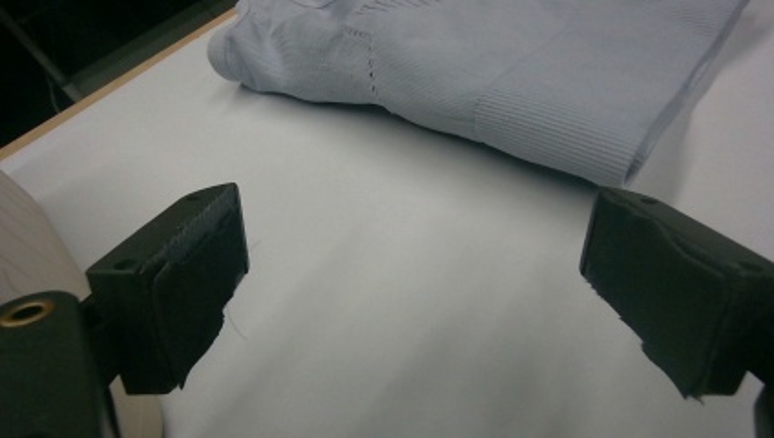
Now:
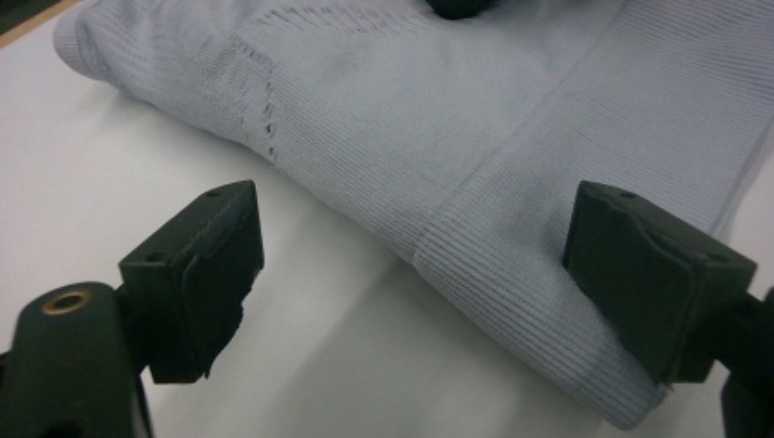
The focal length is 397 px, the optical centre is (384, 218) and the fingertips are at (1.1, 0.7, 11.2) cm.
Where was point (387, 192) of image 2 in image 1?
[454, 86]
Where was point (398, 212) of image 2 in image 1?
[461, 95]
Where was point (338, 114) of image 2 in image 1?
[418, 51]
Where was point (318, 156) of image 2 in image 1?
[407, 80]
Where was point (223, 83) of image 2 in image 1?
[335, 56]
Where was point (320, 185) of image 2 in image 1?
[409, 97]
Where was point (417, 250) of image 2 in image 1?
[476, 116]
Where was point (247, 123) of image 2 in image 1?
[355, 76]
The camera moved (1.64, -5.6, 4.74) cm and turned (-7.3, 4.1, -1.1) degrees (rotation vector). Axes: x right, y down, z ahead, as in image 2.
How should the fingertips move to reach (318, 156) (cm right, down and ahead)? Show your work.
In image 1: (407, 80)
Lens distortion: small
Corrected for the turn = (407, 80) rotated by (7.3, -4.1, 1.1) degrees = (382, 21)
Shift in y = 21 - 156 = -135 px
Pixels from centre = 21 - 218 = -197 px
Depth = (focal length * move down - pixels from centre * move ahead) / shift = (397 * (-5.6) - (-197) * 4.74) / (-135) = (-2223.2 - (-933.78)) / (-135) = -1289.42 / (-135) = 9.6 cm
Right of the camera = (x - centre x) * depth / focal length = (318 - 384) * 9.6 / 397 = -1.6 cm
Down from the camera = (y - centre y) * depth / focal length = (156 - 218) * 9.6 / 397 = -1.5 cm
Offset = (right, down, depth) - fingertips = (-1.6, -1.5, 9.6) - (1.1, 0.7, 11.2) = (-2.7, -2.2, -1.6) cm
Between the fingers? no
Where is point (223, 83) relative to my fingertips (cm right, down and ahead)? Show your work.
In image 1: (335, 56)
Lens distortion: small
Corrected for the turn = (335, 56) rotated by (7.3, -4.1, 1.1) degrees = (306, -10)
Shift in y = -10 - 83 = -93 px
Pixels from centre = -10 - 218 = -228 px
Depth = (focal length * move down - pixels from centre * move ahead) / shift = (397 * (-5.6) - (-228) * 4.74) / (-93) = (-2223.2 - (-1080.72)) / (-93) = -1142.48 / (-93) = 12.3 cm
Right of the camera = (x - centre x) * depth / focal length = (223 - 384) * 12.3 / 397 = -5.0 cm
Down from the camera = (y - centre y) * depth / focal length = (83 - 218) * 12.3 / 397 = -4.2 cm
Offset = (right, down, depth) - fingertips = (-5.0, -4.2, 12.3) - (1.1, 0.7, 11.2) = (-6.1, -4.9, 1.1) cm
Between the fingers? no
